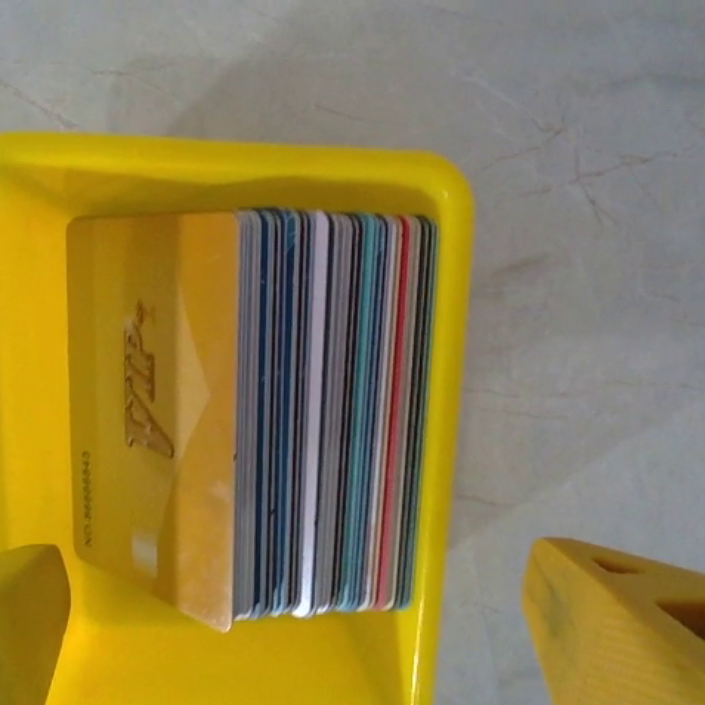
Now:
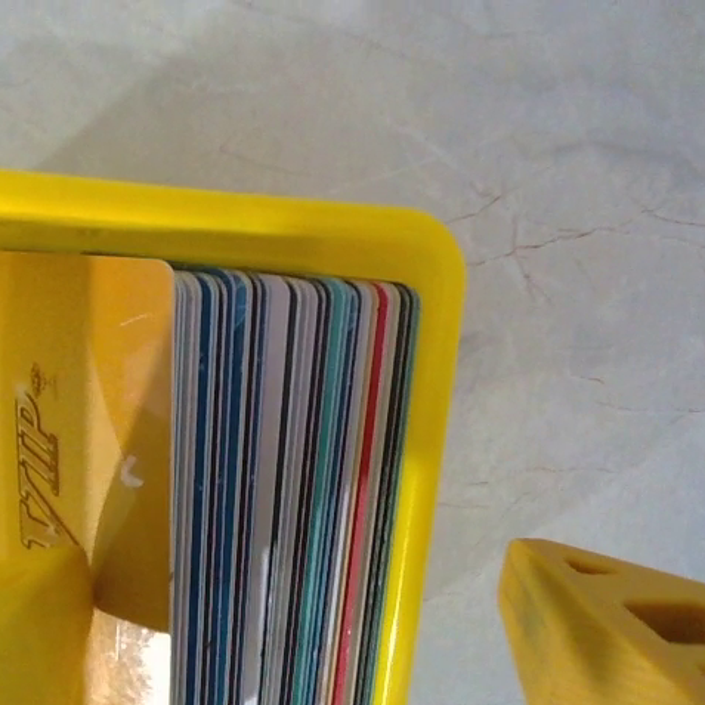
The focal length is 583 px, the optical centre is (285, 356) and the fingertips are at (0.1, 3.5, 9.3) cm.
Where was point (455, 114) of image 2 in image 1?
[515, 61]
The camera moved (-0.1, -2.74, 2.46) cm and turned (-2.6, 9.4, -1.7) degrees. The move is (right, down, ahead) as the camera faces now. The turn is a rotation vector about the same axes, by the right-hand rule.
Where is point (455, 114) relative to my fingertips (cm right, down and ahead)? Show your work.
Same point in image 1: (515, 61)
Lens distortion: small
Corrected for the turn = (515, 61) rotated by (2.6, -9.4, 1.7) degrees = (423, 48)
Parallax in y = 48 - 114 = -66 px
Pixels from centre = 48 - 356 = -308 px
Depth = (focal length * move down - pixels from centre * move ahead) / parallax = (583 * (-2.74) - (-308) * 2.46) / (-66) = (-1597.42 - (-757.68)) / (-66) = -839.74 / (-66) = 12.7 cm
Right of the camera = (x - centre x) * depth / focal length = (455 - 285) * 12.7 / 583 = 3.7 cm
Down from the camera = (y - centre y) * depth / focal length = (114 - 356) * 12.7 / 583 = -5.3 cm
From the fingertips = (right, down, depth) - fingertips = (3.7, -5.3, 12.7) - (0.1, 3.5, 9.3) = (3.6, -8.8, 3.4) cm
Would the fingertips close on that exact spot? no
